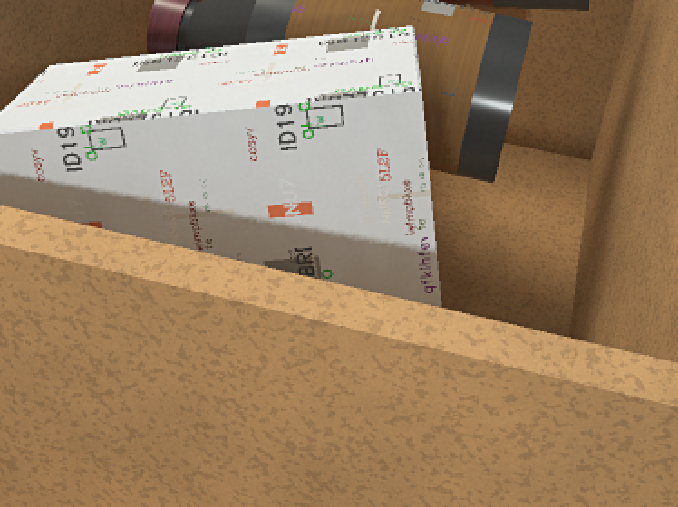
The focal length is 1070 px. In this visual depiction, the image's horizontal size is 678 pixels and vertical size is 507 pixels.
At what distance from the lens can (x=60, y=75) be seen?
31.7cm

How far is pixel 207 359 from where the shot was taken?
0.789 ft

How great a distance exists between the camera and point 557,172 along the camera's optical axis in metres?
0.629

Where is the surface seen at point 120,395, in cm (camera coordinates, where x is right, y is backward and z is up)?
(-5.3, -25.8, -3.4)

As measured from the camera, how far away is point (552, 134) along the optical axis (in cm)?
63.6

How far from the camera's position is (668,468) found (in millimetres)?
225

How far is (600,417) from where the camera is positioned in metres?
0.220

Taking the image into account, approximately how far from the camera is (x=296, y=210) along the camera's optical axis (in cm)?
27.8

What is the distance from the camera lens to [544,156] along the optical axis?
2.101ft

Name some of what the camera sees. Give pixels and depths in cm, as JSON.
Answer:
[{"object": "box", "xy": [238, 154], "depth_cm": 27.1}]
